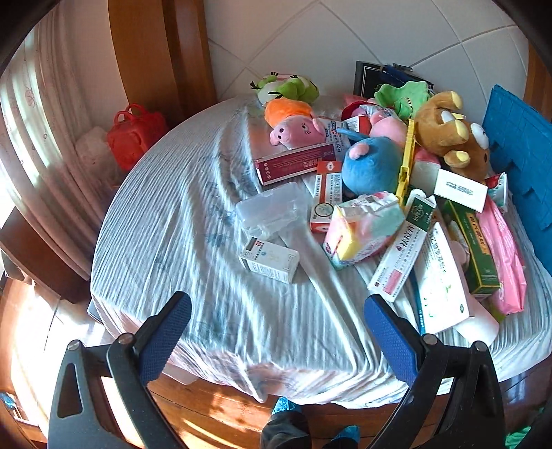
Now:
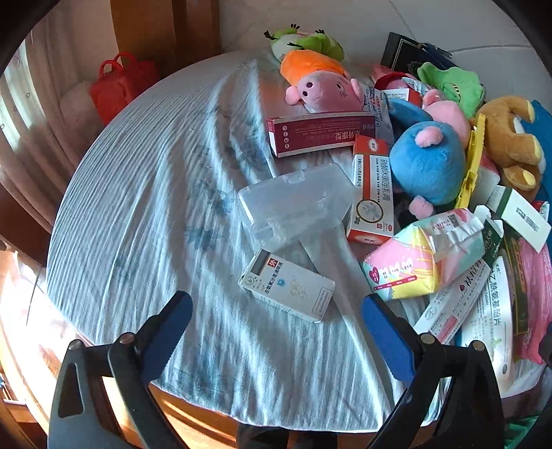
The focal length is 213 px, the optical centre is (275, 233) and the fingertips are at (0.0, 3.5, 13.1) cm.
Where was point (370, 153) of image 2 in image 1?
[327, 172]
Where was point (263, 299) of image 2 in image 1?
[254, 267]
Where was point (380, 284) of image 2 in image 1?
[332, 253]
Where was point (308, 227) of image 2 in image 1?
[284, 226]
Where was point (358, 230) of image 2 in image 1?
[316, 222]
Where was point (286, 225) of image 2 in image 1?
[269, 226]
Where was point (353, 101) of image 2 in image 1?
[315, 136]
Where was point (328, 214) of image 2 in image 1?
[298, 218]
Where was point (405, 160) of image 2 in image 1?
[346, 171]
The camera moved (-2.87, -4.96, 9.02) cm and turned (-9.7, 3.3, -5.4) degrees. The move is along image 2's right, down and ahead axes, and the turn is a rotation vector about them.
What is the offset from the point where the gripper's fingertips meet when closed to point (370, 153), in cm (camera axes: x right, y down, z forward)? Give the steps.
Match in image 1: (327, 172)
Lens distortion: too large to triangulate
Estimated depth ≈ 20.0 cm
Right of the camera ≈ 10.3 cm
Down from the camera ≈ -8.6 cm
Offset = (right, down, depth) - fingertips = (10.3, -8.6, 20.0) - (0.0, 3.5, 13.1) = (10.3, -12.1, 6.9) cm
Between the fingers? no
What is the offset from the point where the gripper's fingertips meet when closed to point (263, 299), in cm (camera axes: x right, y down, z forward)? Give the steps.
Match in image 1: (254, 267)
Lens distortion: small
Without the rotation = (254, 267) rotated by (9.7, -3.3, 5.4) degrees = (240, 228)
Disparity in y = 228 - 299 = -71 px
Pixels from centre = 228 - 233 = -5 px
Depth = (focal length * move down - pixels from centre * move ahead) / disparity = (213 * (-4.96) - (-5) * 9.02) / (-71) = (-1056.48 - (-45.1)) / (-71) = -1011.38 / (-71) = 14.2 cm
Right of the camera = (x - centre x) * depth / focal length = (263 - 275) * 14.2 / 213 = -0.8 cm
Down from the camera = (y - centre y) * depth / focal length = (299 - 233) * 14.2 / 213 = 4.4 cm
Offset = (right, down, depth) - fingertips = (-0.8, 4.4, 14.2) - (0.0, 3.5, 13.1) = (-0.8, 0.9, 1.1) cm
Between the fingers? maybe
